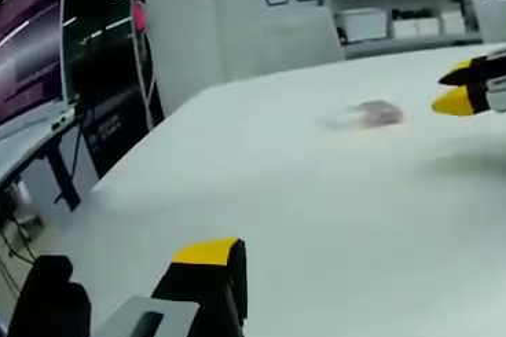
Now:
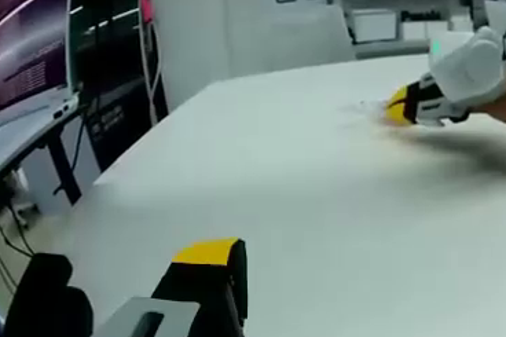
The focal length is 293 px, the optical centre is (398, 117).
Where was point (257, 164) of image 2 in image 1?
[248, 162]
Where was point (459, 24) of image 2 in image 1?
[450, 20]
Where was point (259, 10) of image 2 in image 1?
[250, 14]
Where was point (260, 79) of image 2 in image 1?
[252, 82]
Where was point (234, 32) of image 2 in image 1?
[227, 37]
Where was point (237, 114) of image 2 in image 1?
[229, 117]
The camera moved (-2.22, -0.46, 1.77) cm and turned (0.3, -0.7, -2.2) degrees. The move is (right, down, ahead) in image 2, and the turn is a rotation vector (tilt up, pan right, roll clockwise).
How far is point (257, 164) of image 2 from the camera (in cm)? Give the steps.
Same point in image 1: (248, 162)
Lens distortion: too large to triangulate
Depth by eye: about 34.7 cm
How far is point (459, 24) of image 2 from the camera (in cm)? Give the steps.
Same point in image 1: (450, 20)
Lens distortion: too large to triangulate
Depth by eye: about 311.0 cm
